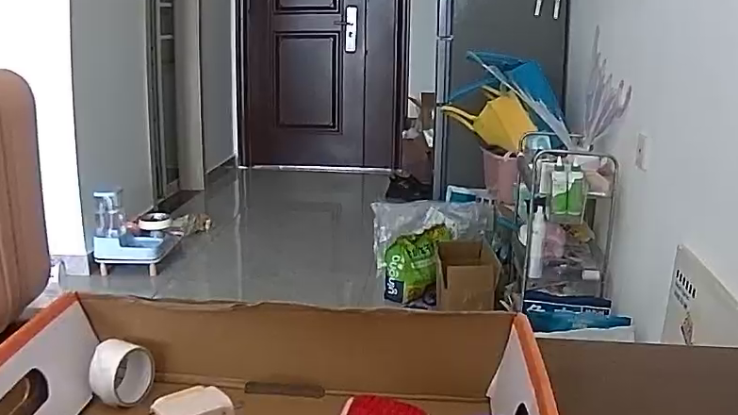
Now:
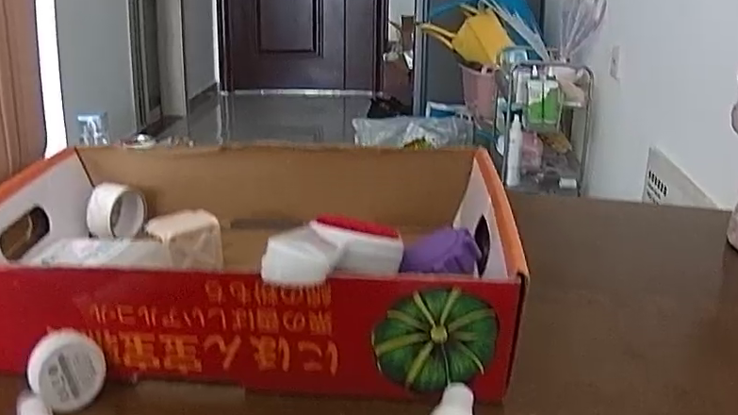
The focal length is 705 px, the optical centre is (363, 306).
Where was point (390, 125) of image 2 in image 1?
[410, 210]
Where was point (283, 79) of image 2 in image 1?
[301, 154]
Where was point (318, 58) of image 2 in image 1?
[337, 134]
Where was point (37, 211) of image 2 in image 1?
[34, 374]
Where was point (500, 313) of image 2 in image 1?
out of view
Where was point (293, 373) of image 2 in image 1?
out of view
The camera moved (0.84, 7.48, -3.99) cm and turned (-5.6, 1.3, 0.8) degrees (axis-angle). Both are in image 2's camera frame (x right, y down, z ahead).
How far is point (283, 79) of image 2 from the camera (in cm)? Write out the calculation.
Same point in image 1: (301, 154)
Lens distortion: too large to triangulate
Depth by eye ≈ 475.2 cm
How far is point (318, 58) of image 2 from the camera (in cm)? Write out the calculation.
Same point in image 1: (337, 134)
Lens distortion: too large to triangulate
Depth by eye ≈ 465.5 cm
